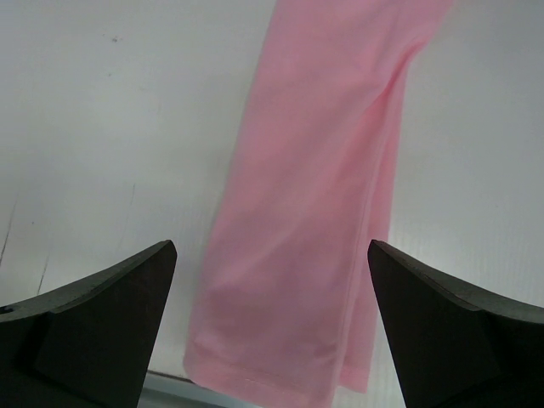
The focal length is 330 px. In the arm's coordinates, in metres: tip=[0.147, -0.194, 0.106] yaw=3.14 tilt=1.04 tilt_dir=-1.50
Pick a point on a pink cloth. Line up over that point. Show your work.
Pink cloth: pixel (284, 316)
Going straight down, the gripper lands at: (288, 251)
Offset right in the image ≈ -0.003 m
Offset up in the image ≈ -0.045 m
Image right, in the arm's axes = (cos(yaw), sin(yaw)) = (cos(3.14), sin(3.14)) = (-1.000, 0.002)
Image up, in the arm's axes = (-sin(yaw), cos(yaw)) = (-0.002, -1.000)
Move = offset right * image right + offset up * image up = -0.003 * (-1.000, 0.002) + (-0.045) * (-0.002, -1.000) = (0.003, 0.045) m
Target = tip + move = (0.147, -0.194) + (0.003, 0.045) = (0.150, -0.149) m
Length of the move = sqrt(0.003^2 + 0.045^2) = 0.045 m
Lined up to begin with (within 0.02 m)? 0.045 >= 0.02, so no
